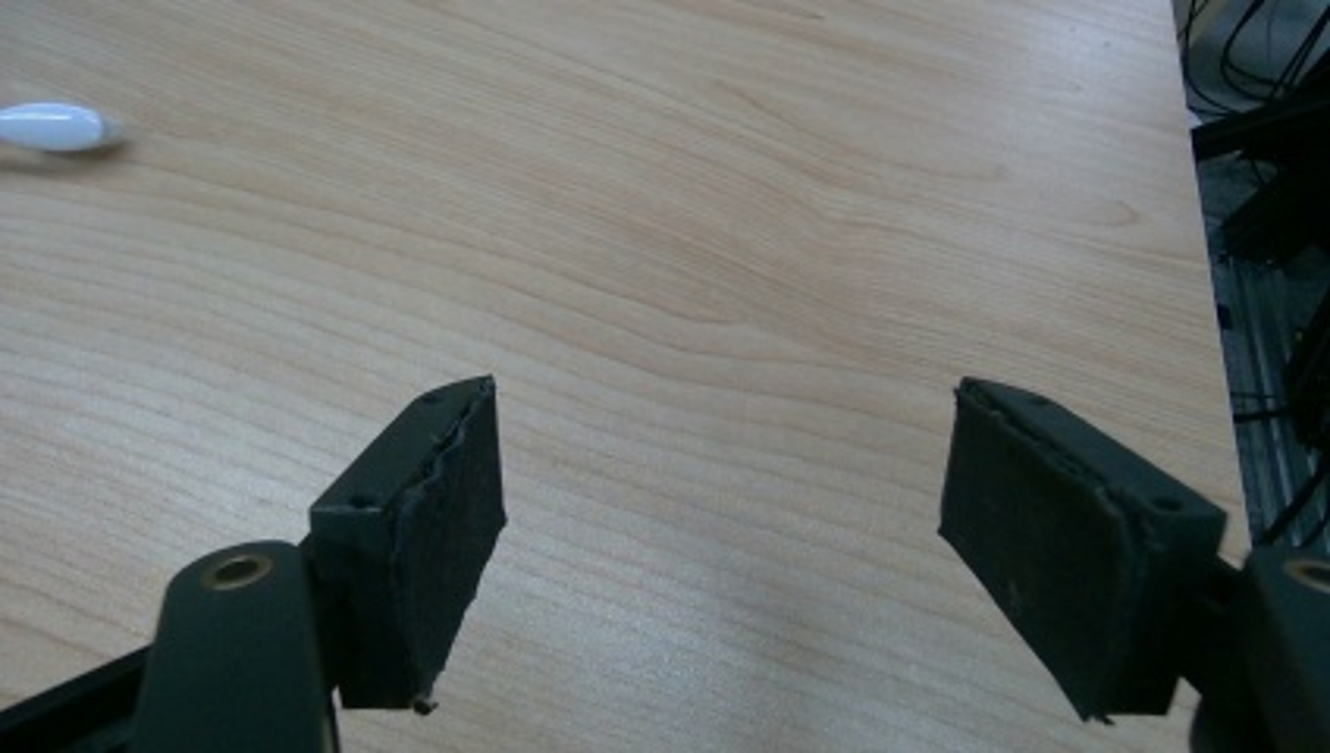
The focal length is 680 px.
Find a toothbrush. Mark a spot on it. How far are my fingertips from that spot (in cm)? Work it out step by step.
Where the fingertips would meet: at (717, 415), depth ≈ 11.2 cm
Toothbrush: at (54, 127), depth ≈ 17.7 cm
Ahead = object depth − fingertip depth = 17.7 − 11.2 = 6.5 cm
Right of the fingertips ≈ -16.8 cm
Down from the fingertips ≈ -7.2 cm
Total distance = √(ahead² + right² + down²) = √(6.5² + (-16.8)² + (-7.2)²) = 19.4 cm
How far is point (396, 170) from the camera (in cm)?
19.2
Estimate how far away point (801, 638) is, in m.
0.13
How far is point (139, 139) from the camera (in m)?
0.19
